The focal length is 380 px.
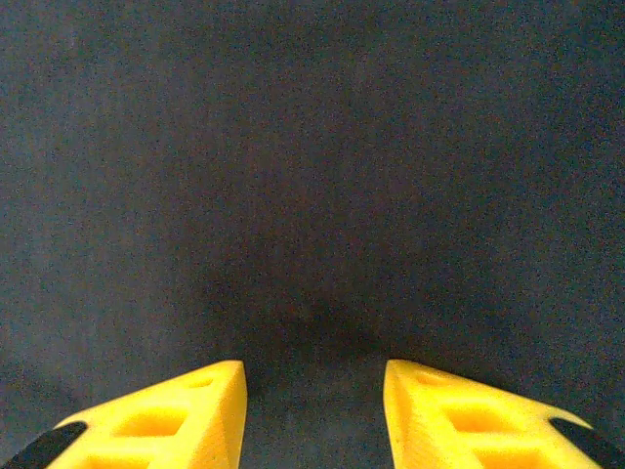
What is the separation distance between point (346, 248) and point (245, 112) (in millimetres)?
38

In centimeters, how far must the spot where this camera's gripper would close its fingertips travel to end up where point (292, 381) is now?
0.9

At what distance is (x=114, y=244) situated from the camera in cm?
9.4

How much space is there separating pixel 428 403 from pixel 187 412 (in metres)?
0.043

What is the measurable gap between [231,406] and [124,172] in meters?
0.058

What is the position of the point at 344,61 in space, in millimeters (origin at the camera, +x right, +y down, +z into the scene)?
(8, -37, 80)

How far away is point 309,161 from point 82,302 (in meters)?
0.069

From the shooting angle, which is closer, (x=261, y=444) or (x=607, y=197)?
(x=607, y=197)

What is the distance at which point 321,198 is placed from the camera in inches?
3.43

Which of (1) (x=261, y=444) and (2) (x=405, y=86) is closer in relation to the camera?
(2) (x=405, y=86)

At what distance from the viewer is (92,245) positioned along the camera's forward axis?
9.5 cm

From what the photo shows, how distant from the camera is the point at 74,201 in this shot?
0.302 ft

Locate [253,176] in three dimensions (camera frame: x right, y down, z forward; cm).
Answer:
(-1.2, -1.4, 8.7)

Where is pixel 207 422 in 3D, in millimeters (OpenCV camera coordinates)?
(-17, 31, 64)

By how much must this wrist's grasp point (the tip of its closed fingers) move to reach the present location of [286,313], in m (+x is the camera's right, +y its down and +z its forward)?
(-0.007, -0.016, 0.002)

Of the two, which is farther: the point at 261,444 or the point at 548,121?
the point at 261,444

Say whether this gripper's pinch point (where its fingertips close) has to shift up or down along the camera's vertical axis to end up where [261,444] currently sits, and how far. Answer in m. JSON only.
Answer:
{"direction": "down", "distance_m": 0.022}

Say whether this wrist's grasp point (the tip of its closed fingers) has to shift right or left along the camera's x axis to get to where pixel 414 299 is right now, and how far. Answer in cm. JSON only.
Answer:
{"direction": "right", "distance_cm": 2.4}

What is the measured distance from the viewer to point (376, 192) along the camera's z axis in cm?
8.6

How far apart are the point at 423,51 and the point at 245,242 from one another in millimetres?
56

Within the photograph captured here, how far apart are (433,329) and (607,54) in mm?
68

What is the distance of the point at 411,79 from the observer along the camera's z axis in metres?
0.080

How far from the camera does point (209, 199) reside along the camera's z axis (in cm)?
8.9

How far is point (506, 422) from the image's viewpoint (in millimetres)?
65

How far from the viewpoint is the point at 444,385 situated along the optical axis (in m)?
0.075
